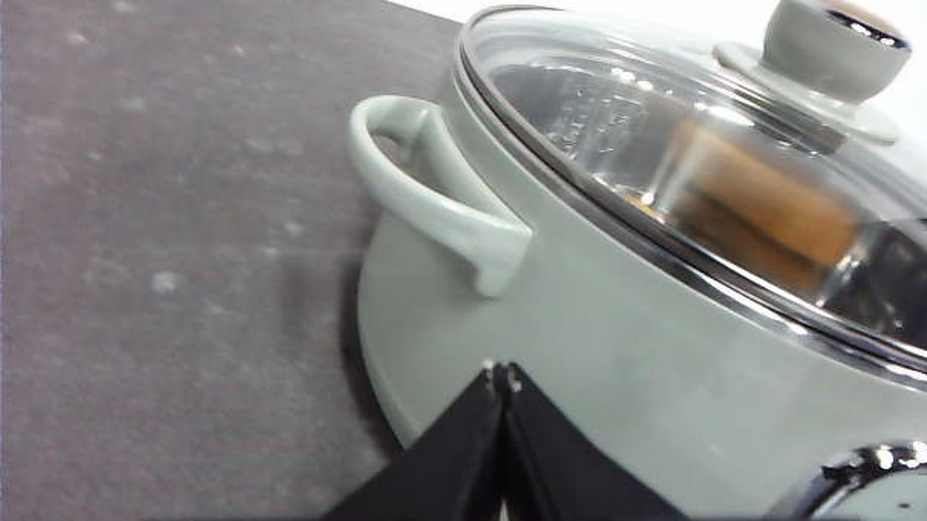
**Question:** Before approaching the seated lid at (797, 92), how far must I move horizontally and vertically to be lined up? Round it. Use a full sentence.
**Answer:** Depth aside, aligning with the seated lid at (797, 92) needs a move of 10cm to the right and 4cm up.

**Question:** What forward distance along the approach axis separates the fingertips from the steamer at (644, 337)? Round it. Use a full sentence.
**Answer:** The along-axis distance from the fingertips to the steamer at (644, 337) works out to 5cm.

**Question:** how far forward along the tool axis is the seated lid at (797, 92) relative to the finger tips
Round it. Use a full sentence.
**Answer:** The along-axis distance from the fingertips to the seated lid at (797, 92) works out to 12cm.

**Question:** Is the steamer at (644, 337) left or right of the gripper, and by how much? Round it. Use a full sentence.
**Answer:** The side-to-side move that centers the gripper on the steamer at (644, 337) is 4cm to the right.

